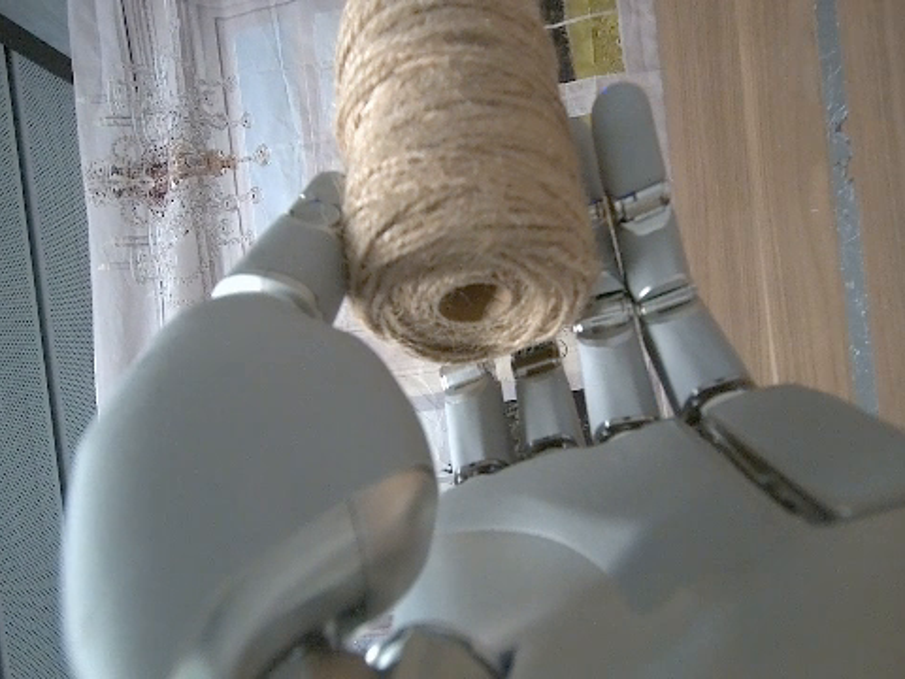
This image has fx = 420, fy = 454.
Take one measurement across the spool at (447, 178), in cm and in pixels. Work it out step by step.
Physical size: about 5.2 cm
Opposite edges: (342, 186), (579, 169)
Apparent size = sqrt((579 - 342)^2 + (186 - 169)^2) = 238 px
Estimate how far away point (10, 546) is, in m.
1.02
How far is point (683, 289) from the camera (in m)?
0.10
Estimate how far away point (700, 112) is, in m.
0.47
